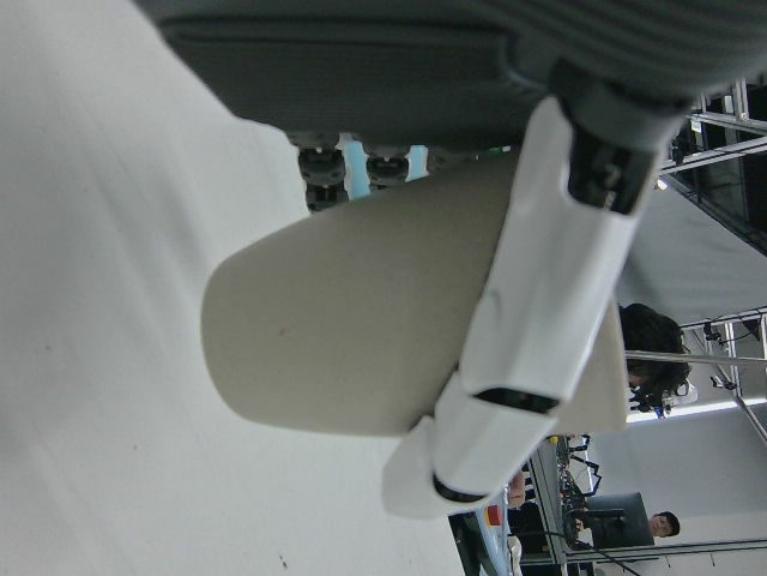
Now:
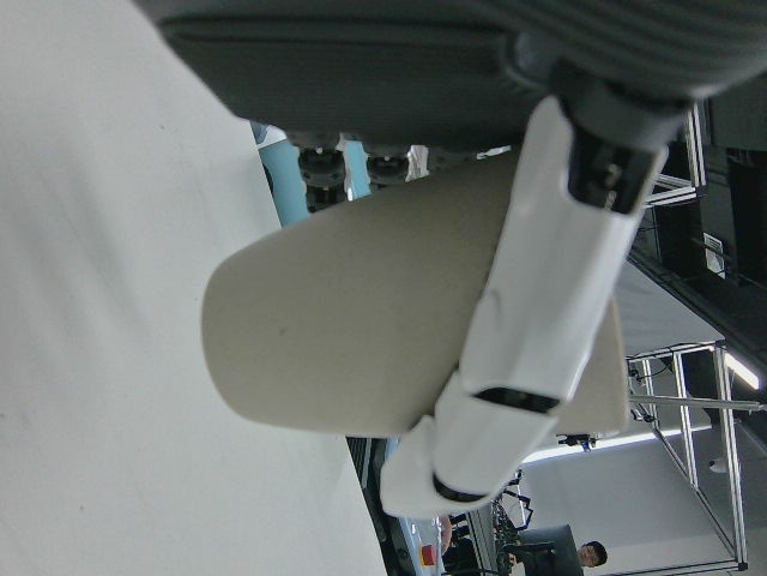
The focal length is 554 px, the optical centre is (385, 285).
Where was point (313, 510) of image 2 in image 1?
[375, 463]
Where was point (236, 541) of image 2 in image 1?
[296, 489]
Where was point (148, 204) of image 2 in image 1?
[197, 138]
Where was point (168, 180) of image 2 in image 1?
[219, 114]
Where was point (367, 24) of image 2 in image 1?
on the gripper
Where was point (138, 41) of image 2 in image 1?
out of view
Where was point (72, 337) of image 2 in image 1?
[119, 270]
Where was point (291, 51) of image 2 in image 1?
on the gripper
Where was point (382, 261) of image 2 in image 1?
moved
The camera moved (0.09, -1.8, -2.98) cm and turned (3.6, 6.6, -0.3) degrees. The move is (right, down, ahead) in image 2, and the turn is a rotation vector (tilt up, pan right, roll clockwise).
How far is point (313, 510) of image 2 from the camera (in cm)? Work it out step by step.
Same point in image 1: (375, 463)
Lens distortion: small
Corrected for the turn = (375, 463) rotated by (-3.6, -6.6, 0.3) degrees = (309, 504)
Disparity in y = 504 - 510 = -6 px, too small to triangulate
Estimated depth ~ 52.0 cm
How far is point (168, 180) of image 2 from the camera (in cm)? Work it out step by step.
Same point in image 1: (219, 114)
Lens distortion: small
Corrected for the turn = (219, 114) rotated by (-3.6, -6.6, 0.3) degrees = (151, 144)
Disparity in y = 144 - 180 = -36 px
Pixels from centre = 144 - 285 = -141 px
Depth = (focal length * move down - pixels from centre * move ahead) / disparity = (554 * (-1.8) - (-141) * (-2.98)) / (-36) = (-997.2 - 420.18) / (-36) = -1417.38 / (-36) = 39.4 cm
